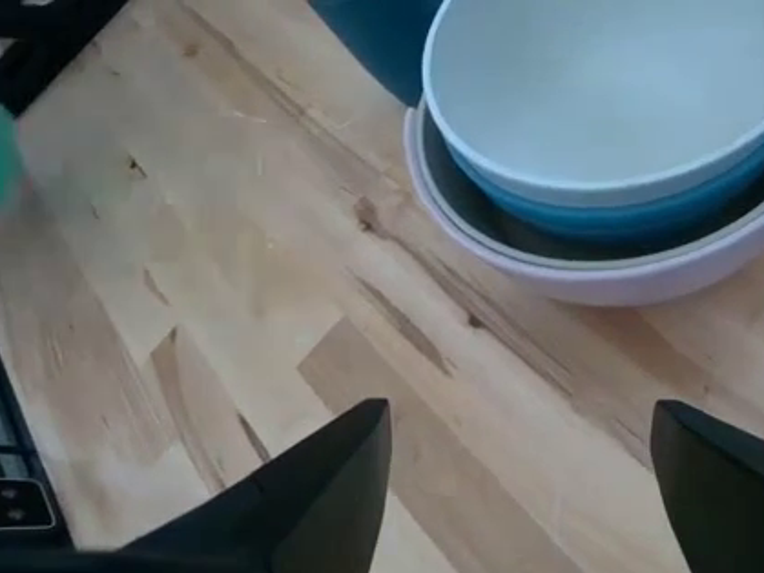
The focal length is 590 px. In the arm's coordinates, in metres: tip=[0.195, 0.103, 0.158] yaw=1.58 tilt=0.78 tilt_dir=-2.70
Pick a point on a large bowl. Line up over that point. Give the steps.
Large bowl: at (593, 276)
Where the gripper would land: (646, 492)
Gap right in the picture ~ -0.001 m
Gap up in the picture ~ 0.070 m
Picture right, in the arm's axes = (cos(yaw), sin(yaw)) = (cos(1.58), sin(1.58)) = (-0.009, 1.000)
Picture up, in the arm's axes = (-sin(yaw), cos(yaw)) = (-1.000, -0.009)
Move = gap right * picture right + gap up * picture up = -0.001 * (-0.009, 1.000) + 0.070 * (-1.000, -0.009) = (-0.070, -0.002) m
Target = tip + move = (0.195, 0.103) + (-0.070, -0.002) = (0.125, 0.101) m
Length of the move = sqrt((-0.070)**2 + (-0.002)**2) = 0.070 m
Lined up before the move (within 0.02 m)? 0.070 >= 0.02, so no
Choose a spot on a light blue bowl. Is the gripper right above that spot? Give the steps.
Light blue bowl: at (671, 216)
Where the gripper would land: (646, 492)
Gap right in the picture ~ 0.028 m
Gap up in the picture ~ 0.085 m
Picture right, in the arm's axes = (cos(yaw), sin(yaw)) = (cos(1.58), sin(1.58)) = (-0.009, 1.000)
Picture up, in the arm's axes = (-sin(yaw), cos(yaw)) = (-1.000, -0.009)
Move = gap right * picture right + gap up * picture up = 0.028 * (-0.009, 1.000) + 0.085 * (-1.000, -0.009) = (-0.085, 0.027) m
Target = tip + move = (0.195, 0.103) + (-0.085, 0.027) = (0.110, 0.130) m
Length of the move = sqrt((-0.085)**2 + 0.027**2) = 0.089 m
Lined up (within 0.02 m)? 0.089 >= 0.02, so no
